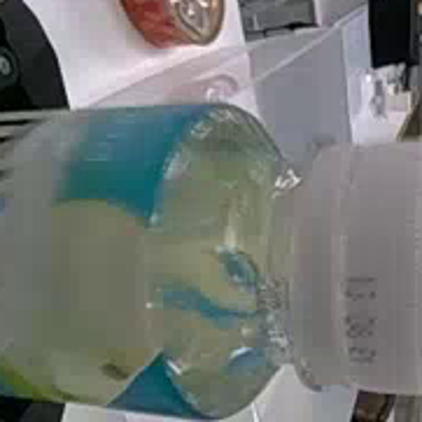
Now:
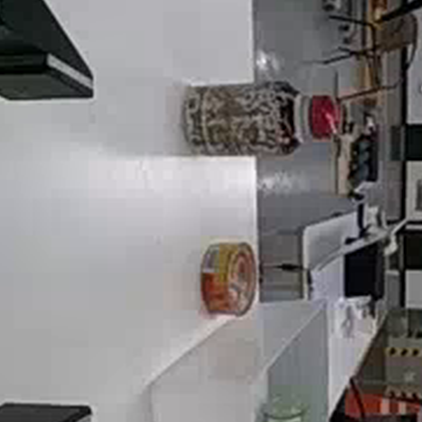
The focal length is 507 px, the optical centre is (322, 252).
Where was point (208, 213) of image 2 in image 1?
out of view
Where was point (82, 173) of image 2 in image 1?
out of view
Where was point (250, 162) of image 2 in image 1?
out of view
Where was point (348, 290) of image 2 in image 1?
[376, 56]
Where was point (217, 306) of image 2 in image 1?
[155, 26]
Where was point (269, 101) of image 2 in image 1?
out of view
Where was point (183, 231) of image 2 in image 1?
out of view
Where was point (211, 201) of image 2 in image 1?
out of view
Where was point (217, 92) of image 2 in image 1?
out of view
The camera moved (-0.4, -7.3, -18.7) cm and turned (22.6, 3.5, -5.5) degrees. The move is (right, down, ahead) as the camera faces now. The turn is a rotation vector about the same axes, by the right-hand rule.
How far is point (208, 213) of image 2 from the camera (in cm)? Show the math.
Same point in image 1: out of view, so can't triangulate
Depth by eye ≈ 50.8 cm
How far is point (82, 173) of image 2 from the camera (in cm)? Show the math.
Same point in image 1: out of view, so can't triangulate
Depth by eye ≈ 32.7 cm
